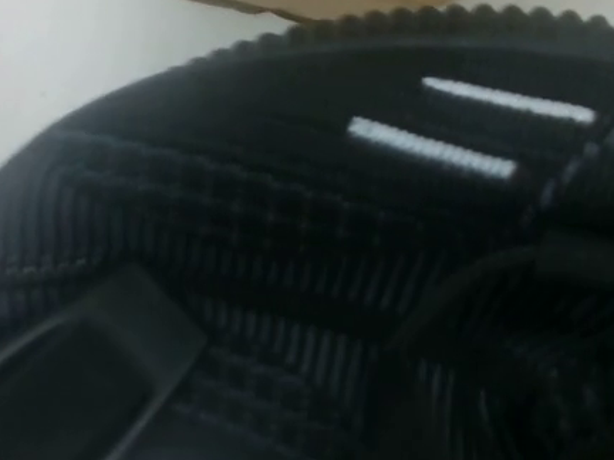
The photo places the spot at column 70, row 39 at a depth of 547 mm.
The spot at column 61, row 104 appears at a camera distance of 555 mm.
Seen from the camera, the spot at column 167, row 7 lies at a depth of 491 mm.
The estimated depth of the spot at column 149, row 9 from the camera is 500 mm.
The nearer to the camera, of the spot at column 23, row 102 and the spot at column 185, row 3, is the spot at column 185, row 3.
The Euclidean distance from the spot at column 61, row 104 to the spot at column 149, row 9 measures 100 mm.
Along the camera's viewing axis, the spot at column 60, row 36 is 554 mm out.
